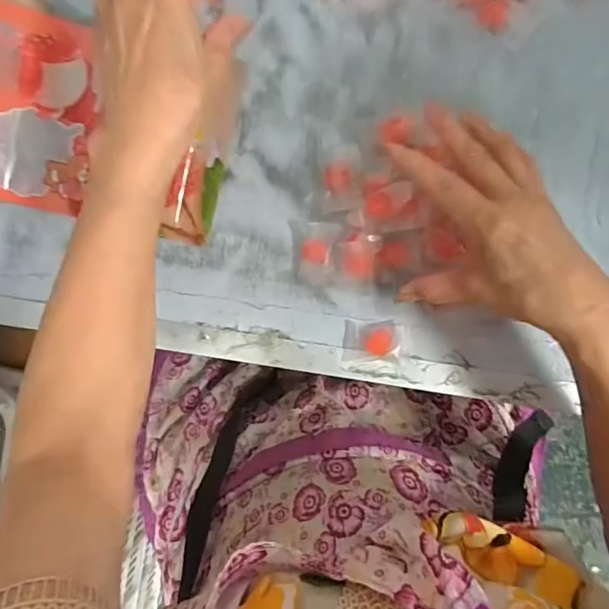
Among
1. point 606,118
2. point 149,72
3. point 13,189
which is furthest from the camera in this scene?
point 13,189

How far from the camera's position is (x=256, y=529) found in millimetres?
343

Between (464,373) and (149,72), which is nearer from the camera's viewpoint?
(149,72)

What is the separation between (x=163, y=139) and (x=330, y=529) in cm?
27.7

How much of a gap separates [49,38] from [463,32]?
0.336m

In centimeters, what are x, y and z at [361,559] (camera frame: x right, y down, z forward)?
(3.3, 14.6, 26.2)

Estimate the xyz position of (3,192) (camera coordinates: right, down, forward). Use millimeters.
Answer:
(-257, -96, 391)

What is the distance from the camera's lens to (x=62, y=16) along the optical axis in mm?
382

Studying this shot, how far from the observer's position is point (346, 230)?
1.179 feet

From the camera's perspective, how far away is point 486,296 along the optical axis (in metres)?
0.295

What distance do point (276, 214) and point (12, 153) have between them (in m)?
0.233

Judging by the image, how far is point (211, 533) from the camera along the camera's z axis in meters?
0.384

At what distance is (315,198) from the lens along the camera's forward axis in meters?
0.373

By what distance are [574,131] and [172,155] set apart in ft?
0.997

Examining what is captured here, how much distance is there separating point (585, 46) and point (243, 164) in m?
0.280

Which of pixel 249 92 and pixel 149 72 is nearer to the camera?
pixel 149 72

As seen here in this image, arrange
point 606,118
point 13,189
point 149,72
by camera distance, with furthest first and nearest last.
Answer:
point 13,189, point 606,118, point 149,72

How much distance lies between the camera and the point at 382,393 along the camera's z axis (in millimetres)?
450

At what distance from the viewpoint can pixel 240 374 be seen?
51.7cm

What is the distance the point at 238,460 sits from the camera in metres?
0.432

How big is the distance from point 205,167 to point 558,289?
11.03 inches

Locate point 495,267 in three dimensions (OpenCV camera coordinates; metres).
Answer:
(0.118, -0.023, 0.284)
